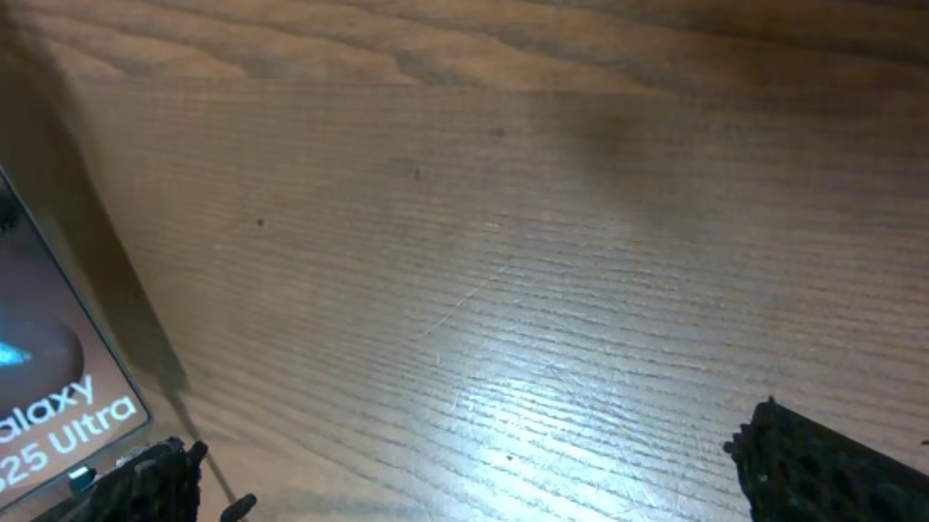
Check the distance from my fingertips to the phone near (x=29, y=399).
[A] 9.9 cm
[B] 16.0 cm
[C] 6.1 cm
[D] 25.9 cm
Answer:
[D] 25.9 cm
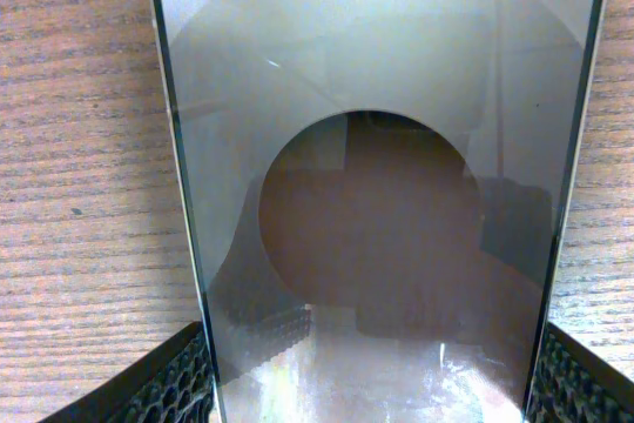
Check the distance from my fingertips to the phone near (x=378, y=115).
[A] 2.1 cm
[B] 5.7 cm
[C] 1.3 cm
[D] 3.5 cm
Answer:
[B] 5.7 cm
